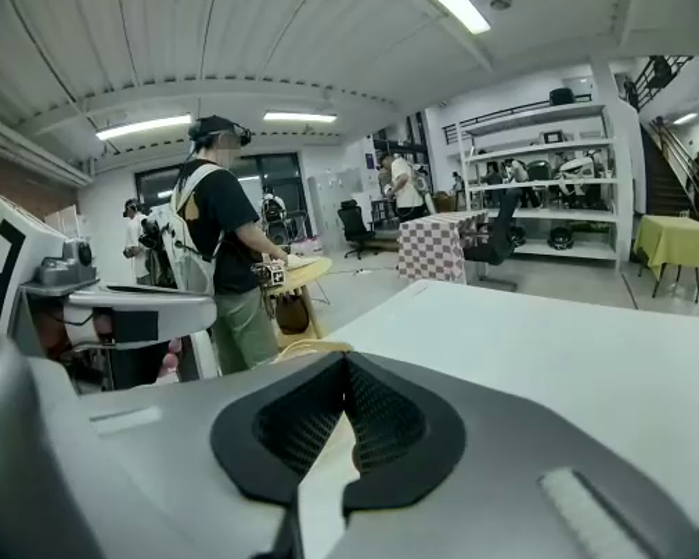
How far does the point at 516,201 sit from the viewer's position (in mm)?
1428

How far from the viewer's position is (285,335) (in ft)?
4.557

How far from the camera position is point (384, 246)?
4115mm

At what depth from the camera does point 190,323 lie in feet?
0.414

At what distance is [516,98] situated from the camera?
371.3 cm

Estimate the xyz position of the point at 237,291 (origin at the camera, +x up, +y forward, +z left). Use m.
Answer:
(-0.057, 0.804, 0.460)

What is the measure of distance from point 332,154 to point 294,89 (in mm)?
2429

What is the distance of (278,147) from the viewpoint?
3.858 metres

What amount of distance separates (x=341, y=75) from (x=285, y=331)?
3.242 meters

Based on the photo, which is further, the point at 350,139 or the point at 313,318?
the point at 350,139

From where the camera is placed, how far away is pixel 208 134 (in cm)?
67.9

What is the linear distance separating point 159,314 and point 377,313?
16.14 inches

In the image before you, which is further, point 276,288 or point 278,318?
point 278,318

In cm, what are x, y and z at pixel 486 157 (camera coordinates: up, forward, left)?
(153.0, 212.1, -178.9)

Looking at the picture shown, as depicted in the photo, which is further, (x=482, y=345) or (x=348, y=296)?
(x=348, y=296)

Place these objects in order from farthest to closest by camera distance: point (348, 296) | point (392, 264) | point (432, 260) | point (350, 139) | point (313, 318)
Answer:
point (350, 139) → point (392, 264) → point (348, 296) → point (432, 260) → point (313, 318)

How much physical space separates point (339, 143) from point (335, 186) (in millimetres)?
1298

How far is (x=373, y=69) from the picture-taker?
202.1 centimetres

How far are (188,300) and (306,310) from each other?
4.138 ft

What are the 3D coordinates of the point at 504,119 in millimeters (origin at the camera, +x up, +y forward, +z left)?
(1881, 1742, -1920)

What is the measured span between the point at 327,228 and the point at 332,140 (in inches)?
89.58

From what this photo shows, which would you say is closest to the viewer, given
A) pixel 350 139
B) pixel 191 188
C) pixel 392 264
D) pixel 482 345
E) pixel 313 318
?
pixel 482 345

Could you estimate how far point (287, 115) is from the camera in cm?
240.2
